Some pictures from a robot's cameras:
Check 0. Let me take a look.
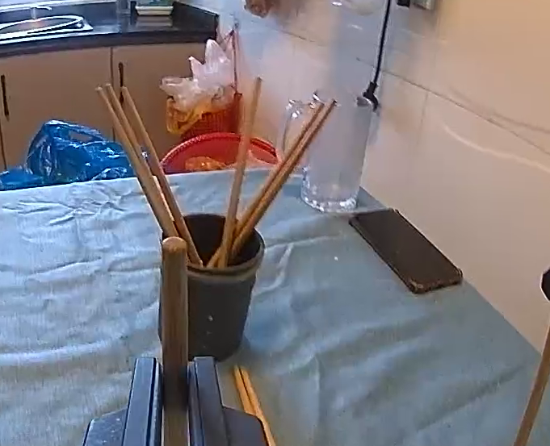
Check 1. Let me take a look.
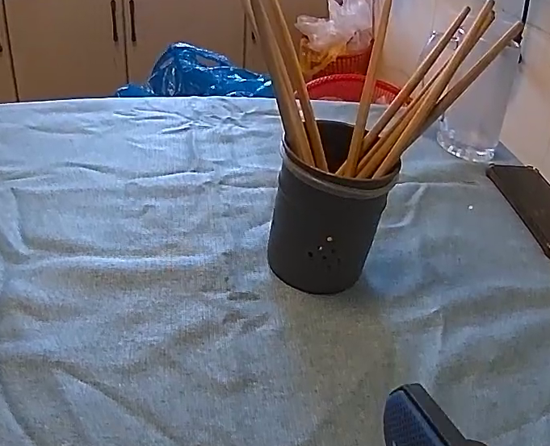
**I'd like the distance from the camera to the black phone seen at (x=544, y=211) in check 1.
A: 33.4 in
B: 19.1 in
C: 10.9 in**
B: 19.1 in

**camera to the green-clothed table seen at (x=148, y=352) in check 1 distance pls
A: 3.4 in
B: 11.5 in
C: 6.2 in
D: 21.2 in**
B: 11.5 in

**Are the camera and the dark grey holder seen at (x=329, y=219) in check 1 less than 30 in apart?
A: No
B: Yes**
B: Yes

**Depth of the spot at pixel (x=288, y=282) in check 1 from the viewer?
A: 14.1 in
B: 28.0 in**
A: 14.1 in

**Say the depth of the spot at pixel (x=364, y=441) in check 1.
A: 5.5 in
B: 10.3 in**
B: 10.3 in

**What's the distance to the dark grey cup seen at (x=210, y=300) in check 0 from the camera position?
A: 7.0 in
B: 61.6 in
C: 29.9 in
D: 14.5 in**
D: 14.5 in

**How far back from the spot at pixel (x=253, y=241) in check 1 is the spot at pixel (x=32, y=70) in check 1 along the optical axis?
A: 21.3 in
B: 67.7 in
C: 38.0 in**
C: 38.0 in

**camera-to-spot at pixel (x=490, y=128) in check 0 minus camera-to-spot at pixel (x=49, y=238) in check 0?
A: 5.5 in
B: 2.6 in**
A: 5.5 in

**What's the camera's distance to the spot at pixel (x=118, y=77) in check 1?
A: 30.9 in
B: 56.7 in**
B: 56.7 in

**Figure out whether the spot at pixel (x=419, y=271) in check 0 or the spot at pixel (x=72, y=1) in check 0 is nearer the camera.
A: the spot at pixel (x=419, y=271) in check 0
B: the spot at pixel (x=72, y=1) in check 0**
A: the spot at pixel (x=419, y=271) in check 0

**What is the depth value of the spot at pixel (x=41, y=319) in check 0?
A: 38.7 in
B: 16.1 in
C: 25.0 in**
B: 16.1 in

